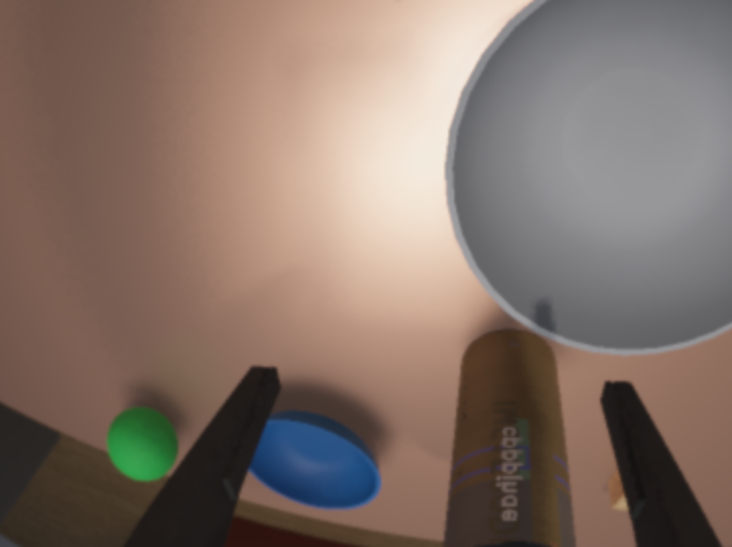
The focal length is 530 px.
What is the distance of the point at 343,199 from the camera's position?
0.830 feet

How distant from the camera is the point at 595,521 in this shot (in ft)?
1.177

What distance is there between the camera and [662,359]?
26.3 cm

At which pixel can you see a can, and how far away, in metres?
(509, 475), 0.190 metres

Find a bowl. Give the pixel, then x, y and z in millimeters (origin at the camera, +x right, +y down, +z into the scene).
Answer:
(645, 154), at (122, -51, 203)

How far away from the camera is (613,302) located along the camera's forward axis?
213mm

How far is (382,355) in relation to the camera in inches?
11.86

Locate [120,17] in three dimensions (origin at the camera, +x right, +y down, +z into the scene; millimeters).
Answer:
(-132, -124, 228)

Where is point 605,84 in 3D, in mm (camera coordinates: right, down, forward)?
(98, -78, 191)

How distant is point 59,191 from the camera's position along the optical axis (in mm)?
297

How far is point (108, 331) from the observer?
1.156ft

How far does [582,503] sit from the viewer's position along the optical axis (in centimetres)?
34.7
